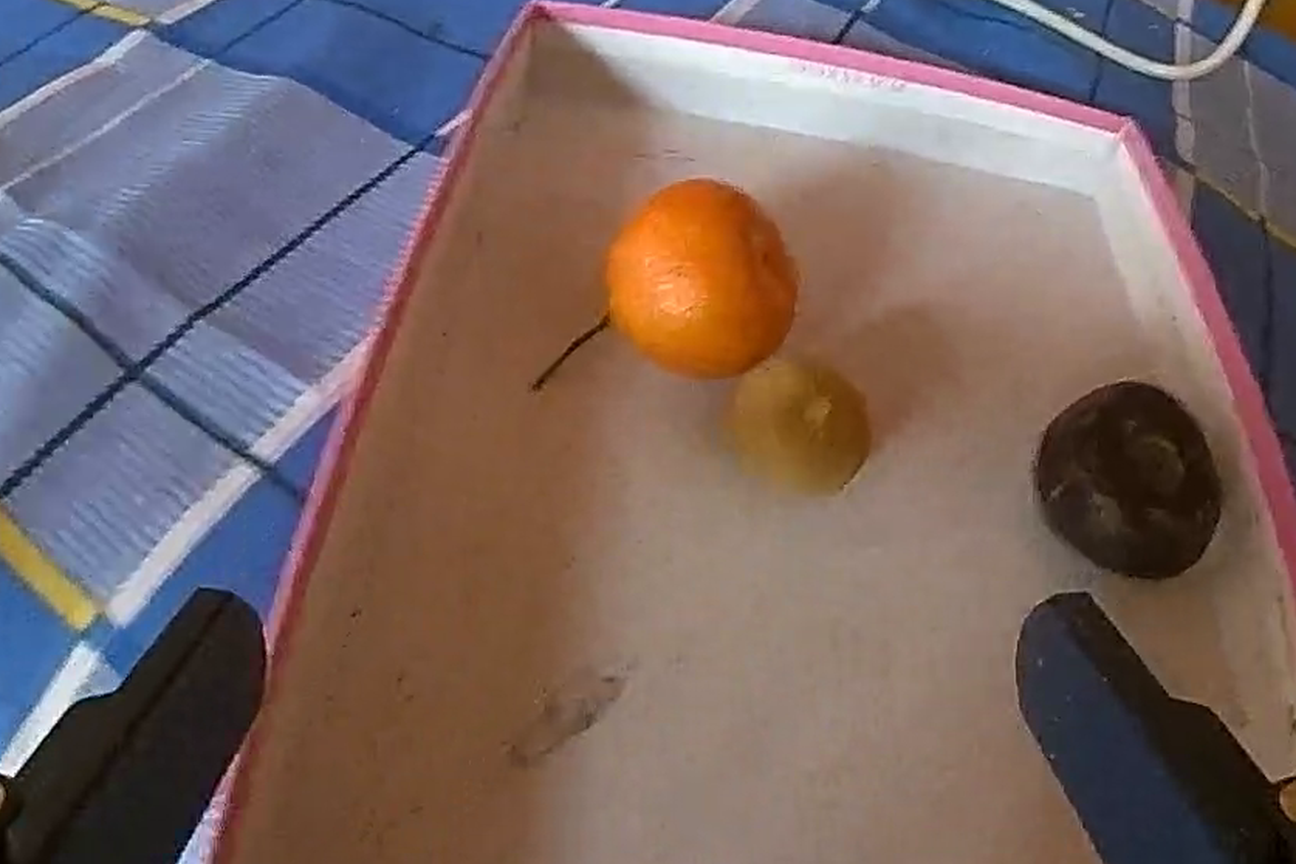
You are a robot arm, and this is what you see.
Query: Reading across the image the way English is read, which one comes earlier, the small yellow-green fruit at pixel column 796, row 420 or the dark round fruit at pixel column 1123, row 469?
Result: the small yellow-green fruit
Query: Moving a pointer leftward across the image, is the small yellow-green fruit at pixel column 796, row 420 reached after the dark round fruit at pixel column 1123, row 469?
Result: yes
